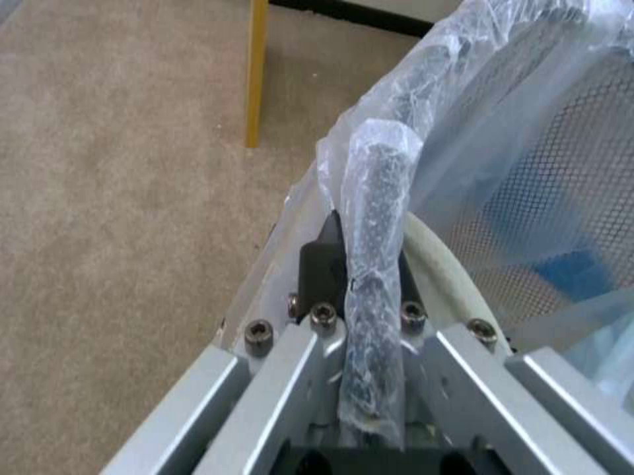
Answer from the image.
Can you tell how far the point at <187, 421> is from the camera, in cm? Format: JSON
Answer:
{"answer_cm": 6.6}
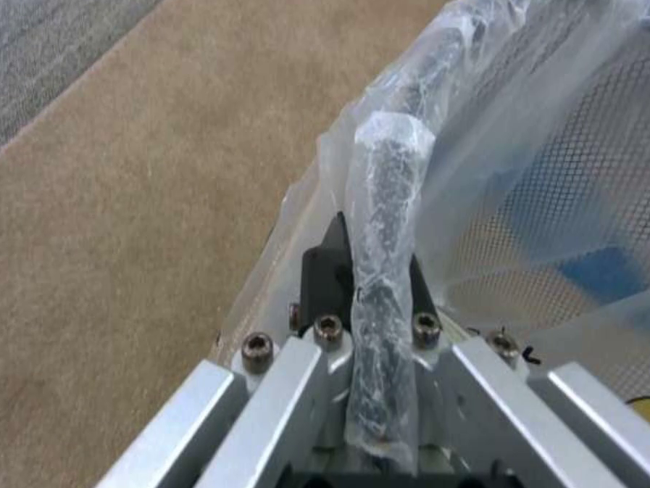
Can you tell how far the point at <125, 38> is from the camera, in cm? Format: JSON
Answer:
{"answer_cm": 55.3}
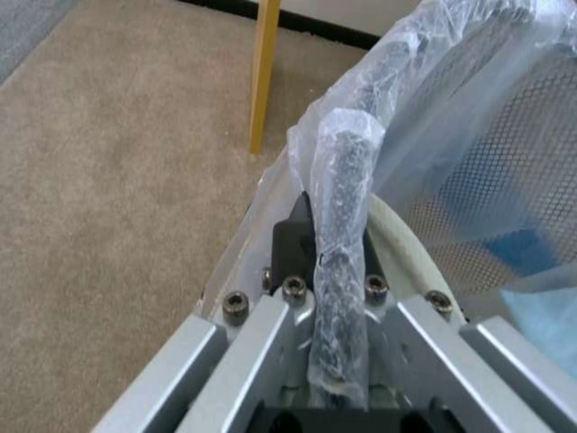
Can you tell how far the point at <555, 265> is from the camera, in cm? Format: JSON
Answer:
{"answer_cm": 19.0}
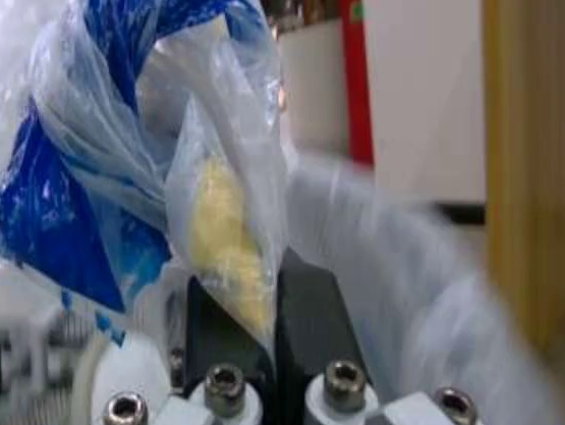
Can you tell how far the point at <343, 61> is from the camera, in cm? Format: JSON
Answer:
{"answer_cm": 184.1}
